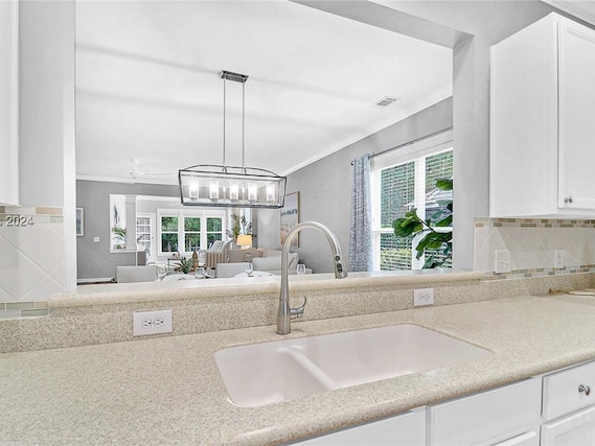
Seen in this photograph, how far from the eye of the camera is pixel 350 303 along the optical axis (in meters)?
1.42

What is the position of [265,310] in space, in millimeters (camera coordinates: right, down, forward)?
(-125, 335, 1275)

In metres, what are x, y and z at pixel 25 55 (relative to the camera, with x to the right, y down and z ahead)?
(-0.84, -0.52, 1.00)

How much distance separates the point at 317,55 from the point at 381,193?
82.7 inches

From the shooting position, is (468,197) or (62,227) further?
(468,197)

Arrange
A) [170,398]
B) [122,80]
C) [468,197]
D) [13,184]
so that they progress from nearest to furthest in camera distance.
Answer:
1. [170,398]
2. [13,184]
3. [468,197]
4. [122,80]

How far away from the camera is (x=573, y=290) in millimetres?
1965

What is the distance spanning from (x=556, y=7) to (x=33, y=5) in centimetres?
259

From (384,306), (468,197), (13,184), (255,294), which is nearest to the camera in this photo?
(13,184)

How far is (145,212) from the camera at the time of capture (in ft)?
31.6

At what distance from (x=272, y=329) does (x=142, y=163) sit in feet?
18.9

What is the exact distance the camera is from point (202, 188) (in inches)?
130

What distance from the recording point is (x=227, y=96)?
3.18 m

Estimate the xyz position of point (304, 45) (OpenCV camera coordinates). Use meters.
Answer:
(0.05, -1.23, 2.33)

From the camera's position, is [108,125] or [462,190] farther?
[108,125]

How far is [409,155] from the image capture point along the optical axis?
3.58 m

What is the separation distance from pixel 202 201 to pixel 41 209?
7.84ft

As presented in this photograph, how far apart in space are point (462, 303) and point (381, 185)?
2.63 meters

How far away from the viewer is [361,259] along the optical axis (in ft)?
13.8

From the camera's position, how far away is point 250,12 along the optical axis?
6.41ft

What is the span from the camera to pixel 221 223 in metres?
10.7

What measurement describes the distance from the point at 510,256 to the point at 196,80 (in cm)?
265

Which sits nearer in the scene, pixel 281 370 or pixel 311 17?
pixel 281 370
